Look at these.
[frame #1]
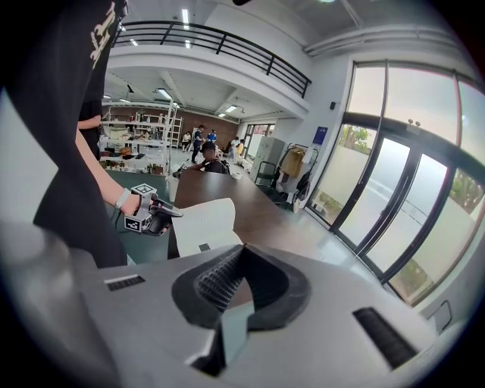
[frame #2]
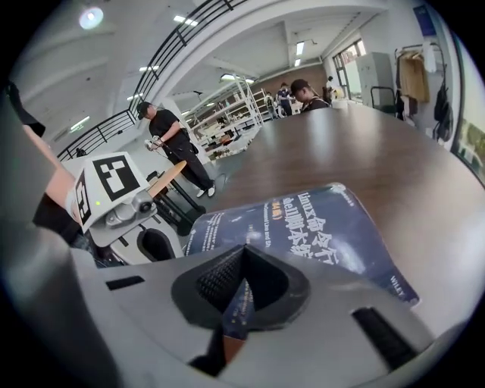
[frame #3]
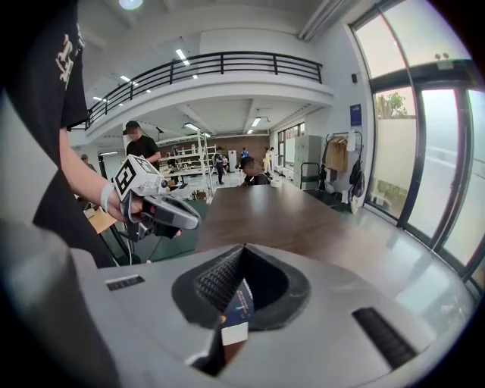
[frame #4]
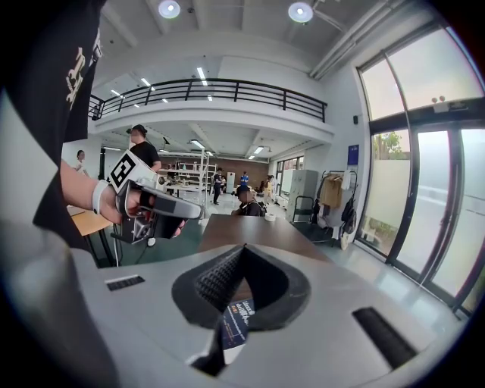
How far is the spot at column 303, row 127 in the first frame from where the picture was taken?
~2.87 m

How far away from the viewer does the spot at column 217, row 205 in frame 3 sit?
~0.80 m

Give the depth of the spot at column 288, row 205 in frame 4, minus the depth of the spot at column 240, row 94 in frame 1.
1.02 m

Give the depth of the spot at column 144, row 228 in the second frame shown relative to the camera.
~0.13 m

